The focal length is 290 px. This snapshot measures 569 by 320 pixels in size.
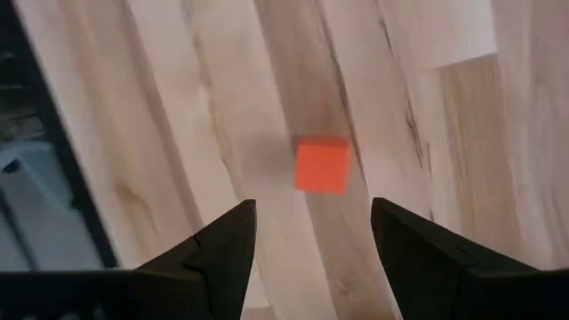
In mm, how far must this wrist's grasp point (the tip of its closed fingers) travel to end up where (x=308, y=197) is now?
99

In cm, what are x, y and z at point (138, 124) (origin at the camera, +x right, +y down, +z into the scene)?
(-11.8, -2.9, 22.2)

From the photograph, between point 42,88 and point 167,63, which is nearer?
point 167,63

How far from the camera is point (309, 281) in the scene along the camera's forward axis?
22.3 cm

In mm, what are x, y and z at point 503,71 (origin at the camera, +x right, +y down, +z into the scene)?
(125, -52, 166)

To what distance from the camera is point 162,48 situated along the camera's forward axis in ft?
0.672

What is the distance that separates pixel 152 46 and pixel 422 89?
187 millimetres

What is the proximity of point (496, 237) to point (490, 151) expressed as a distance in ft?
0.193

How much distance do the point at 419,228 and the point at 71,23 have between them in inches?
10.68

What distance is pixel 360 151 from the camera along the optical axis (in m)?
0.193

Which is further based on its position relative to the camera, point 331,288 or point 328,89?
point 331,288

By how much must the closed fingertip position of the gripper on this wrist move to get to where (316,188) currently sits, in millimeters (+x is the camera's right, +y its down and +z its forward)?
(6, -2, 63)

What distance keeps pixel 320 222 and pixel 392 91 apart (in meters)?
0.103

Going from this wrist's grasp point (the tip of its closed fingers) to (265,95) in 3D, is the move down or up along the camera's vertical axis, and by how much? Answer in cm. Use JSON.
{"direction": "up", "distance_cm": 6.3}

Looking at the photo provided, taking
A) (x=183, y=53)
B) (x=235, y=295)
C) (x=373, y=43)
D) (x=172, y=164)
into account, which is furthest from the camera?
(x=172, y=164)

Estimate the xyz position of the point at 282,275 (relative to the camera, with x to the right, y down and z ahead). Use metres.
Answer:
(-0.006, 0.090, 0.227)

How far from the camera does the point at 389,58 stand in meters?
0.177

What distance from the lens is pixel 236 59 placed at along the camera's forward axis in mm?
196

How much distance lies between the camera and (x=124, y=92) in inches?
8.59

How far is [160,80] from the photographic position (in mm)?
210

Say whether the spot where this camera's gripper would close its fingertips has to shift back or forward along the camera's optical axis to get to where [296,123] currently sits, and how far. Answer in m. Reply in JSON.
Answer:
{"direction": "forward", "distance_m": 0.088}

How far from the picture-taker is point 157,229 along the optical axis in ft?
0.789

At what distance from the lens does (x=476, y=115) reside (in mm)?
174

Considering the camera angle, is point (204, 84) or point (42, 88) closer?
point (204, 84)

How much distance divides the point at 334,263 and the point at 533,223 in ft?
0.433

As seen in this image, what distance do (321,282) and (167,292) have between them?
19.6 cm

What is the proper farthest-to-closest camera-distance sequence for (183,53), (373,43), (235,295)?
(183,53) > (373,43) > (235,295)
